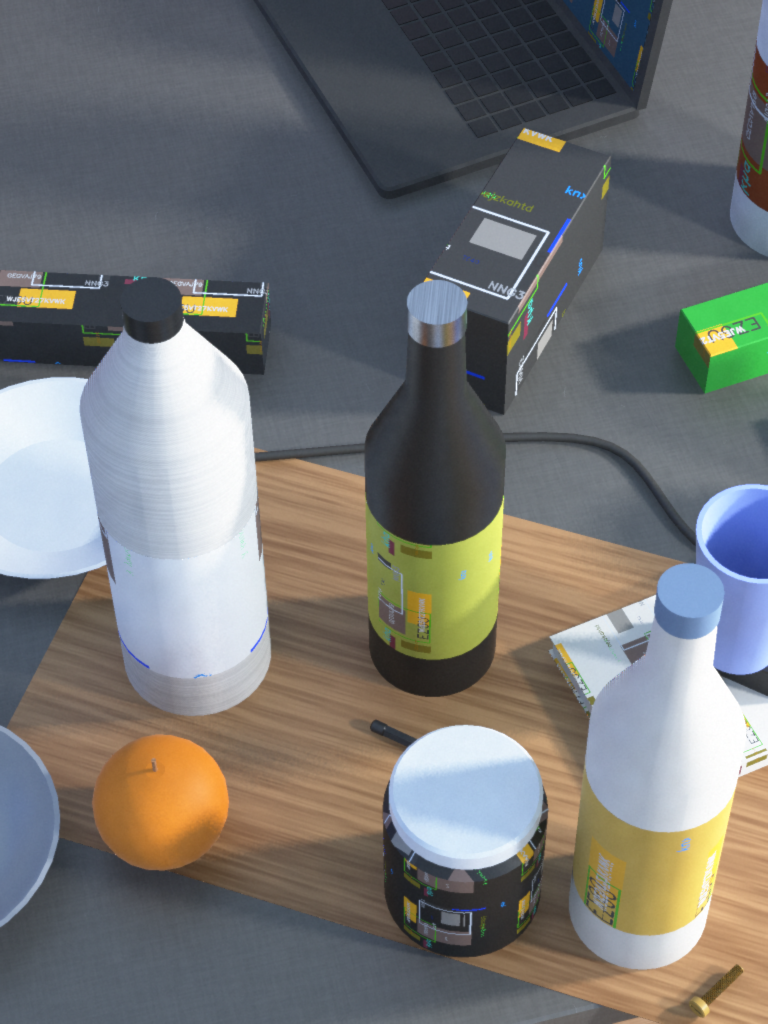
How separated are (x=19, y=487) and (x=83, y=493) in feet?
0.135

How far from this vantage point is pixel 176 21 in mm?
1713

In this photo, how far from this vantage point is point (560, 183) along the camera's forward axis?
1479 millimetres

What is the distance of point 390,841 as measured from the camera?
1.186 meters

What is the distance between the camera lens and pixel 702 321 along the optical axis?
147.4 cm

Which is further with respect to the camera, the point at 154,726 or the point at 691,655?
the point at 154,726

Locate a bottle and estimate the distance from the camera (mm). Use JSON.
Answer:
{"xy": [658, 785], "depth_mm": 1088}

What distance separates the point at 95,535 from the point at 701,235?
47.5cm

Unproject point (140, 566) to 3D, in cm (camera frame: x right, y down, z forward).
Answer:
(-13.1, 2.9, 122.6)

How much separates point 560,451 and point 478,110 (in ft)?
1.008

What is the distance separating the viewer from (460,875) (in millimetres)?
1168

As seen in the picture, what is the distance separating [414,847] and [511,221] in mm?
466

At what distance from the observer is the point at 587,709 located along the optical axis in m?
1.337

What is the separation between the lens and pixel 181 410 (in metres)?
1.143

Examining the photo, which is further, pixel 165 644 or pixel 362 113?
pixel 362 113

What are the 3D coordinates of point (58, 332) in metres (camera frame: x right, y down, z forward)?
(-0.211, -0.116, 1.480)

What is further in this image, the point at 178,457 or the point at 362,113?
the point at 362,113

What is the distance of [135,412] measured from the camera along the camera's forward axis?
1143 millimetres
